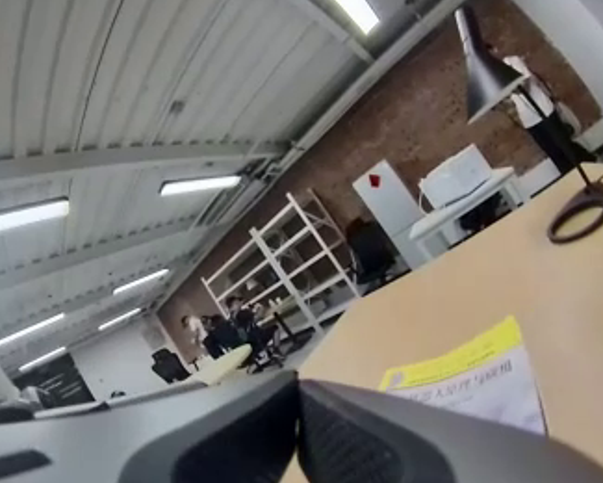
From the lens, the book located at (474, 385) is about 23.2cm away.
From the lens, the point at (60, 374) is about 496.3cm away.
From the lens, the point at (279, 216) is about 408.8cm away.
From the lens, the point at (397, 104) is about 338.2cm away.
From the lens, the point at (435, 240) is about 312.8cm away.
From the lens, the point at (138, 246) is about 395.5cm away.
